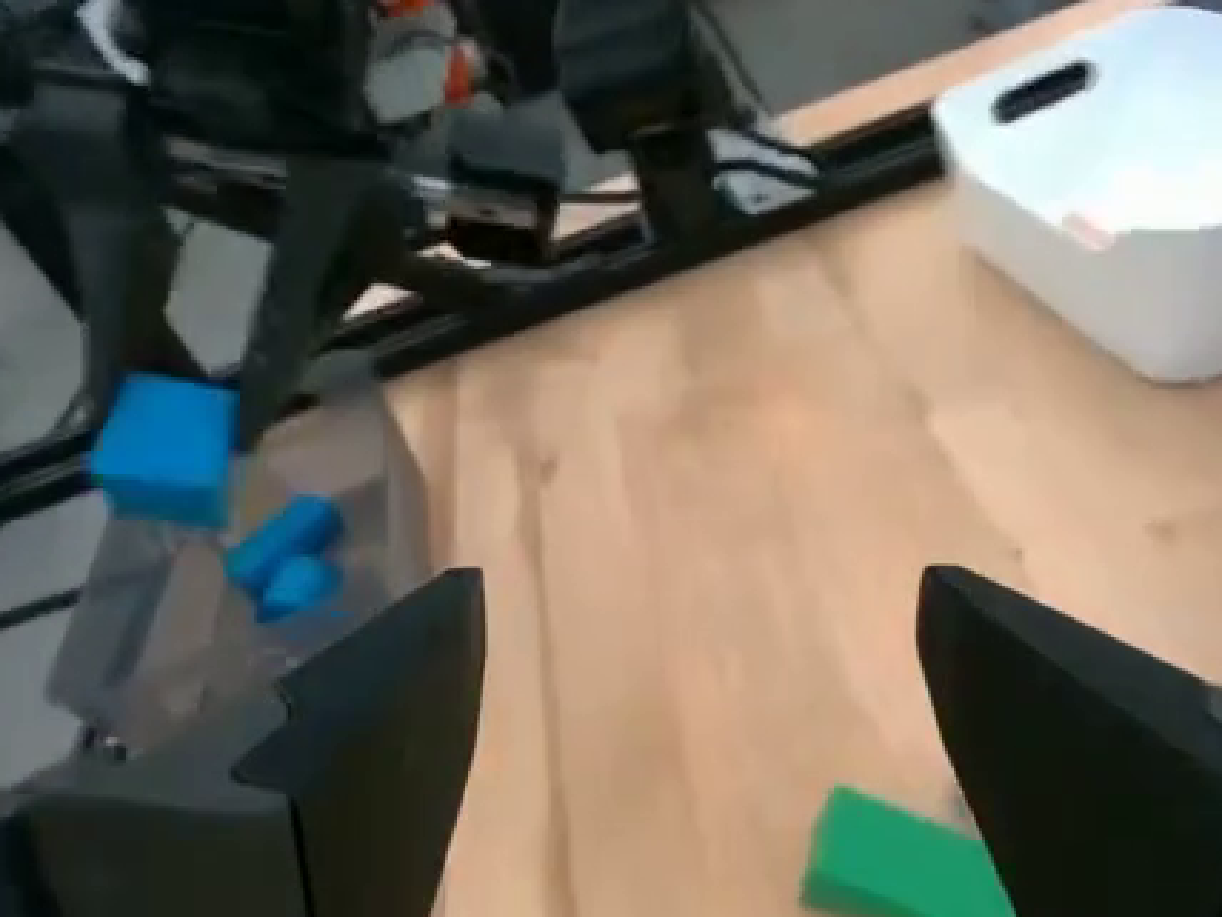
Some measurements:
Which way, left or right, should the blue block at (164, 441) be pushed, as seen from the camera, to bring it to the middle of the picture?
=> right
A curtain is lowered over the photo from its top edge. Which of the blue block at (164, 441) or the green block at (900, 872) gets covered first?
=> the blue block
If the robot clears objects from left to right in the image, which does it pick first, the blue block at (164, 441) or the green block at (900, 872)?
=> the blue block
